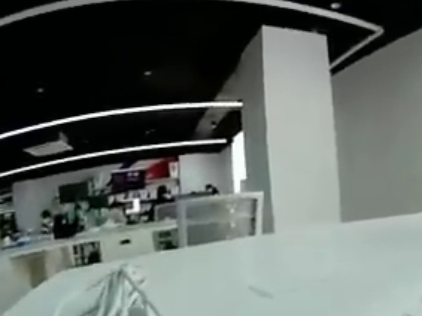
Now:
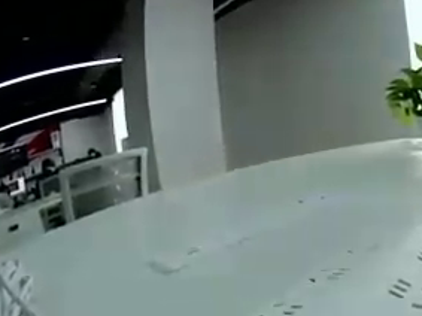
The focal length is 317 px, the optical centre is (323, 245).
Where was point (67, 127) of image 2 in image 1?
[186, 160]
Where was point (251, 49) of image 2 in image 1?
[366, 106]
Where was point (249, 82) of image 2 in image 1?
[365, 138]
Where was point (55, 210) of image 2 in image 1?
[167, 235]
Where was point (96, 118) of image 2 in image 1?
[215, 156]
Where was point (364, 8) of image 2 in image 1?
out of view
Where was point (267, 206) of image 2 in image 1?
[361, 257]
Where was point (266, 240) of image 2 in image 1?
[350, 283]
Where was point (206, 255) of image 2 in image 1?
[297, 288]
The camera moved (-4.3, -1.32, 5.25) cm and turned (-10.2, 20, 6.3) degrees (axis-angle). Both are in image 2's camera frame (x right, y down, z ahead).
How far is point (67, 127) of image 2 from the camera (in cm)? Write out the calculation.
Same point in image 1: (186, 160)
Lens distortion: too large to triangulate
Estimated depth ≈ 337.1 cm
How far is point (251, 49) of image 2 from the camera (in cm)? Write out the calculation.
Same point in image 1: (366, 106)
Lens distortion: too large to triangulate
Estimated depth ≈ 281.1 cm
